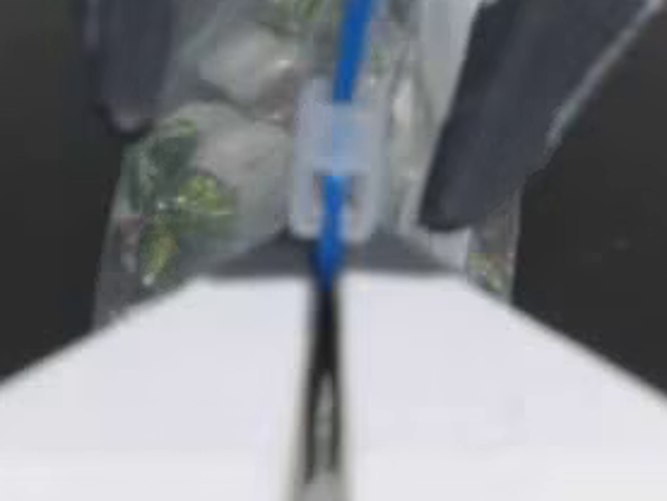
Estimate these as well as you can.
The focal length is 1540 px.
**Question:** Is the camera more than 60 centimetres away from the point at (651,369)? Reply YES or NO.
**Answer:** NO

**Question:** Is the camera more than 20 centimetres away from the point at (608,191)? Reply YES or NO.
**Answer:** YES

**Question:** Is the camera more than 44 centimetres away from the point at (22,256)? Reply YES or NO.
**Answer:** NO

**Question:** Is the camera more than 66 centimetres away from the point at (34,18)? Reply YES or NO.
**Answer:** NO

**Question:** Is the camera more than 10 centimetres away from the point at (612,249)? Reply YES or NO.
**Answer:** YES

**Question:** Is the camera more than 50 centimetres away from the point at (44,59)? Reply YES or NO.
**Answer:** NO

